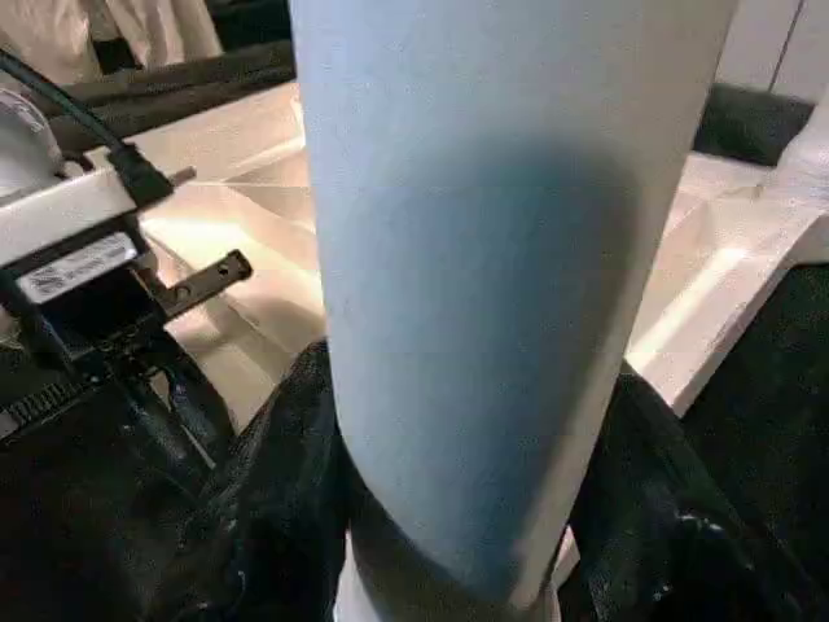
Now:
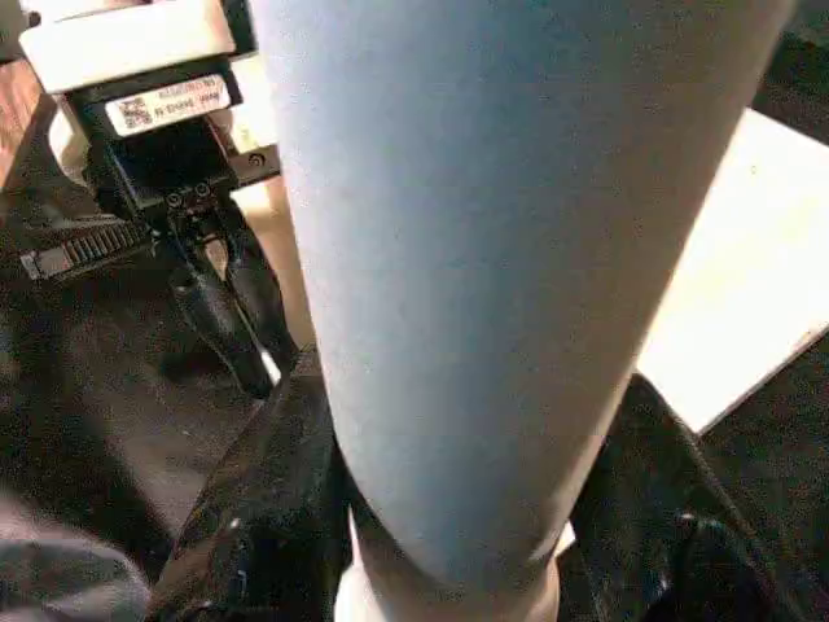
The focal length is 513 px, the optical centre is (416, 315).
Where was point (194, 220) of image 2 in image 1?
[131, 359]
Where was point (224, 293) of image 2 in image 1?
[172, 421]
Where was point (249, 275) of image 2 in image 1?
[193, 400]
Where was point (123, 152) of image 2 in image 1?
[47, 315]
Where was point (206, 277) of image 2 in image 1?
[150, 411]
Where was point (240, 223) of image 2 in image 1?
[177, 352]
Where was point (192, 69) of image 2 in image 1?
[97, 232]
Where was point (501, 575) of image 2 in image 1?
on the gripper
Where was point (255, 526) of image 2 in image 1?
on the gripper
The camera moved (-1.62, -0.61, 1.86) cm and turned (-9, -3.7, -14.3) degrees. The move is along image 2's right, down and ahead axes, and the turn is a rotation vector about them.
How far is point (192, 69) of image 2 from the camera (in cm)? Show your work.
Same point in image 1: (97, 232)
Lens distortion: small
Without the rotation = (97, 232) rotated by (9, 3.7, 14.3) degrees = (167, 77)
Shift in x = 167 - 192 = -25 px
Pixels from centre = 167 - 416 = -249 px
Depth = (focal length * move right - pixels from centre * move ahead) / shift = (513 * (-1.62) - (-249) * 1.86) / (-25) = (-831.06 - (-463.14)) / (-25) = -367.92 / (-25) = 14.7 cm
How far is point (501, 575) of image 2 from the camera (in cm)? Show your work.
Same point in image 1: it moves with the camera, so can't triangulate
Estimated depth: about 8.1 cm
